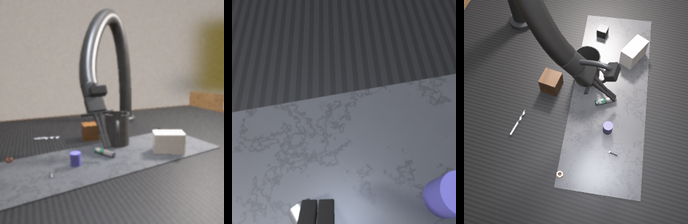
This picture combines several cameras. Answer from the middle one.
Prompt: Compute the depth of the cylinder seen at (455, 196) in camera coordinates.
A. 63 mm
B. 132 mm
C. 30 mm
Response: B. 132 mm

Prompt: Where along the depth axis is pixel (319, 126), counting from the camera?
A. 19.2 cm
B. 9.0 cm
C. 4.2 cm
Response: A. 19.2 cm

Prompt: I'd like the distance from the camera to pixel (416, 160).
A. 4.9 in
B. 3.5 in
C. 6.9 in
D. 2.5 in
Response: C. 6.9 in

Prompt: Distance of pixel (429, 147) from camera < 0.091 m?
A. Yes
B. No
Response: B. No

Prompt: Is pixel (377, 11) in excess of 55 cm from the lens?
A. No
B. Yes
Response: A. No

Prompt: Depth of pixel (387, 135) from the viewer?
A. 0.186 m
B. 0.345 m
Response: A. 0.186 m

